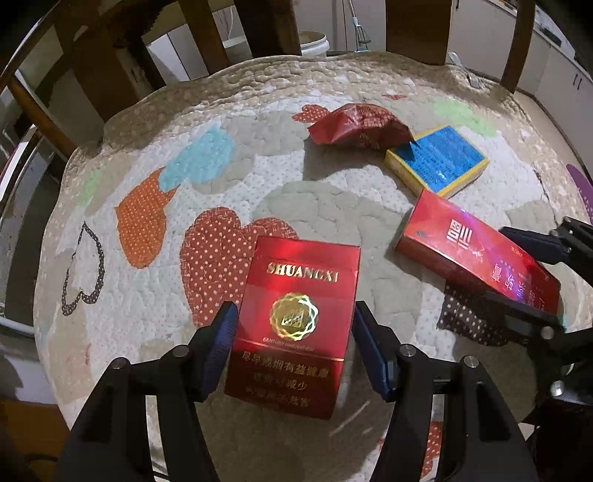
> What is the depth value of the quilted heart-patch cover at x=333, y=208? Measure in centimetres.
15.3
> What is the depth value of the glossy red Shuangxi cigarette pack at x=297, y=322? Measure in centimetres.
10.2
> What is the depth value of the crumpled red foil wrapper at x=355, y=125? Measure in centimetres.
13.5
